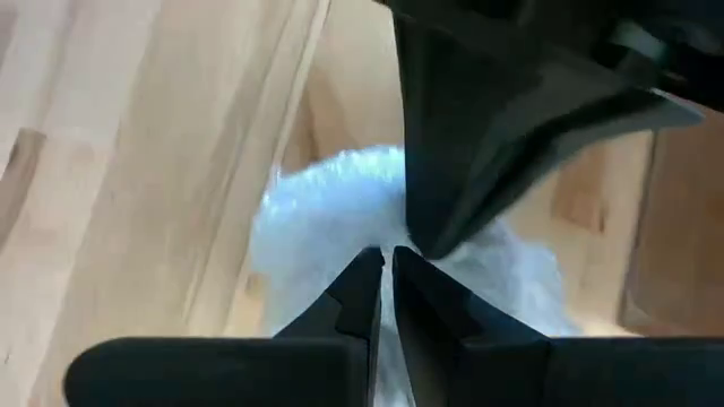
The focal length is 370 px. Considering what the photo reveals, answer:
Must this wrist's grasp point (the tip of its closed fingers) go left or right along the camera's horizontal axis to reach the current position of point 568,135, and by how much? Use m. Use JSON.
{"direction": "right", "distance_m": 0.038}

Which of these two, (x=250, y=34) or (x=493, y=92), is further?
(x=250, y=34)

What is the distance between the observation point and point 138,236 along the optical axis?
7.68 inches

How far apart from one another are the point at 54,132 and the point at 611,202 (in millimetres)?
343

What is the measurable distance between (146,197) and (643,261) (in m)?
0.323

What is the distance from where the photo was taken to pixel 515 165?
0.093 m

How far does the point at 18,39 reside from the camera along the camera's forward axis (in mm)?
189

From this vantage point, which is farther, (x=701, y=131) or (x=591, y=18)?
(x=701, y=131)

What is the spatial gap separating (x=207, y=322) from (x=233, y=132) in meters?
0.106

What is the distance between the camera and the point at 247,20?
21.2 centimetres

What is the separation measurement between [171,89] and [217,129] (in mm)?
33

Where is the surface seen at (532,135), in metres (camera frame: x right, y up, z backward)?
(0.041, 0.017, -0.087)

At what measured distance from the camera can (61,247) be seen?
0.615 ft

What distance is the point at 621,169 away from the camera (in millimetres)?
258

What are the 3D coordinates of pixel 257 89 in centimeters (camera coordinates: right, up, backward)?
(-6.0, 6.7, -21.2)

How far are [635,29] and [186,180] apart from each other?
0.659 ft

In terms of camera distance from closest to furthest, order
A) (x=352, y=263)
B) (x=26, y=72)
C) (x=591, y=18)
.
(x=591, y=18) → (x=352, y=263) → (x=26, y=72)

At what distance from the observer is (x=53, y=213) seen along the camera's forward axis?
18.7cm

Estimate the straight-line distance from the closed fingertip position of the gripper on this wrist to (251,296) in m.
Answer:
0.124

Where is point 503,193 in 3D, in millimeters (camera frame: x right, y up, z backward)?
(38, 3, -97)

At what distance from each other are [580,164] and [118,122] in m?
0.289

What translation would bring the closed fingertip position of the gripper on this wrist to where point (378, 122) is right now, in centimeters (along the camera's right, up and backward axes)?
(0.0, 6.9, -11.6)

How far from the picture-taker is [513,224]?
0.789ft

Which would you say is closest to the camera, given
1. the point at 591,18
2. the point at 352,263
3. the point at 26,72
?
the point at 591,18

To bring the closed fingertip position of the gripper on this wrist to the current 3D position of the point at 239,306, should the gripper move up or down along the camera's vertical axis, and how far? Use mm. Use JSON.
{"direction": "down", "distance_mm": 38}

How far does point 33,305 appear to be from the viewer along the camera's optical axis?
18.3 cm

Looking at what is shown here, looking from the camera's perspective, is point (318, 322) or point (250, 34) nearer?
point (318, 322)
